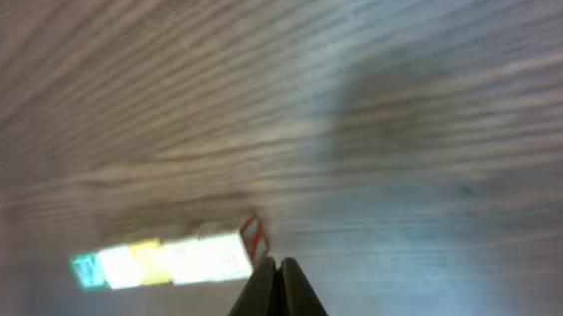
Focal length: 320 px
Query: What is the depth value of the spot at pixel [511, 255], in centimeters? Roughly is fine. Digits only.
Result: 18
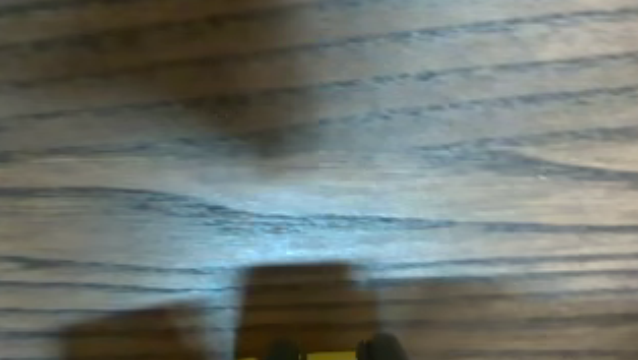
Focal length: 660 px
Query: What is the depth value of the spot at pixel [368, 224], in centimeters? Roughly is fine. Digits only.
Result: 12
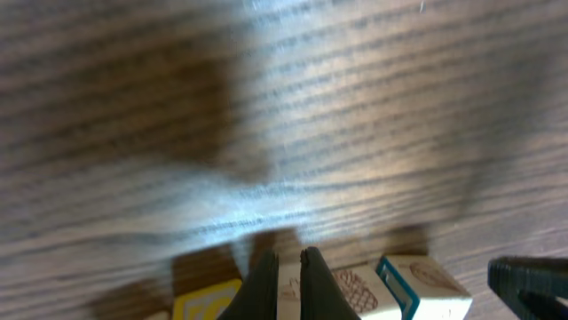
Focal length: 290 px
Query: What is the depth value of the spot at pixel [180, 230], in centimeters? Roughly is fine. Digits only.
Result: 11
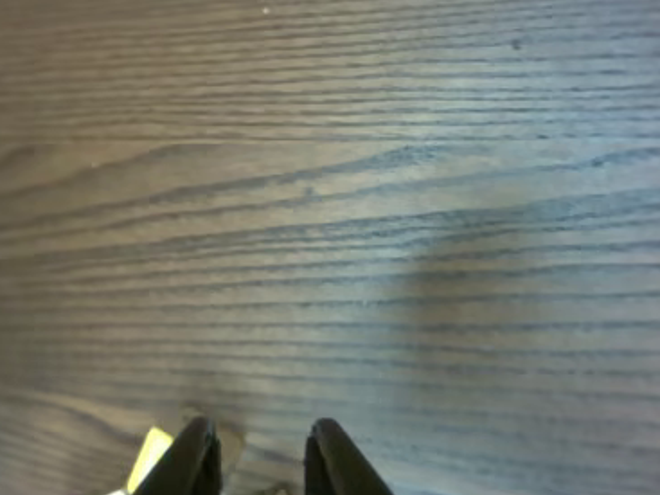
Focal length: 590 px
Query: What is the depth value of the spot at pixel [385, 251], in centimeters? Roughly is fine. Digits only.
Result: 22
